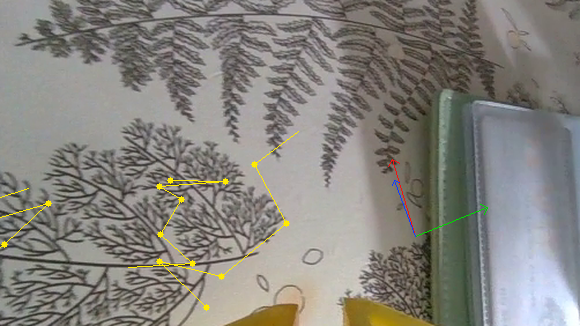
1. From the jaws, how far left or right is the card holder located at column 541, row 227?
80 millimetres right
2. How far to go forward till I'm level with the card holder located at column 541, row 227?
66 millimetres
